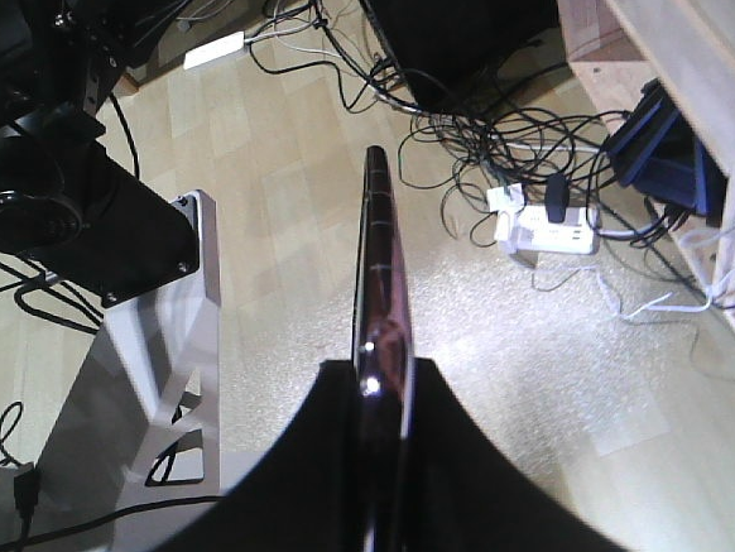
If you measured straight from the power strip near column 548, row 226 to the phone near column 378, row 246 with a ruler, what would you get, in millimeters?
1215 mm

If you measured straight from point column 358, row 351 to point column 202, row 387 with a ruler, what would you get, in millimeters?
485 mm

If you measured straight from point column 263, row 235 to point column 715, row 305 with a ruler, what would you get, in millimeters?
1023 mm

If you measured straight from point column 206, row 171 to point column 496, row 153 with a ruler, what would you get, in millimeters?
864 mm

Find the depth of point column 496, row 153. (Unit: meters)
1.42 m

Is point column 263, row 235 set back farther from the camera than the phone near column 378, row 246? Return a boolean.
true

